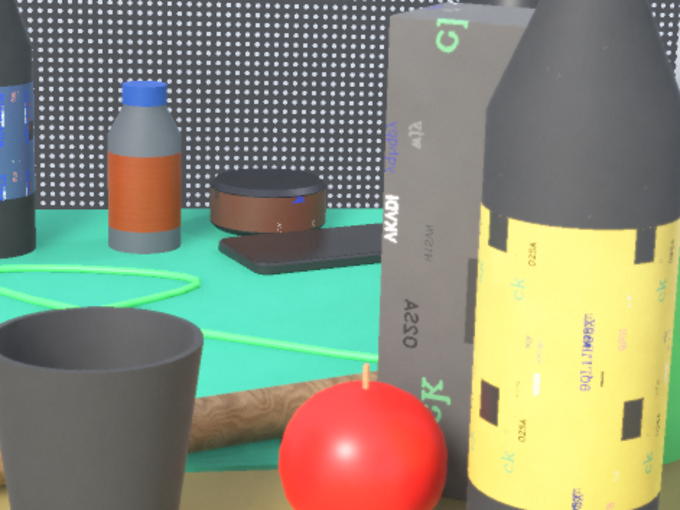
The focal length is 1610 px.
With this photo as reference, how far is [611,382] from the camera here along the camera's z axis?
0.589m

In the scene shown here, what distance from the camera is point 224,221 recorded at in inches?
45.50

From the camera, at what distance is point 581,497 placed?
59.9 centimetres

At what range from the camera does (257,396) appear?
0.757 metres

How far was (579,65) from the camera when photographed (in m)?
0.568

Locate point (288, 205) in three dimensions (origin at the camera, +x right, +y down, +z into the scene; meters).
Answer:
(-0.037, -0.035, 1.143)

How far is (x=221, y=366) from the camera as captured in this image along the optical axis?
0.874m

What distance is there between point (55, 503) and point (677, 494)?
287mm

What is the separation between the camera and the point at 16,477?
604 mm

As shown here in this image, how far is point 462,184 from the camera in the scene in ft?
2.204

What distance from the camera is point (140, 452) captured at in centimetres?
59.5

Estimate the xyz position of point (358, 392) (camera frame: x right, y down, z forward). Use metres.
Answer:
(0.008, 0.056, 0.656)

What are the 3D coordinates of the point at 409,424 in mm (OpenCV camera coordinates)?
(28, 68, 646)
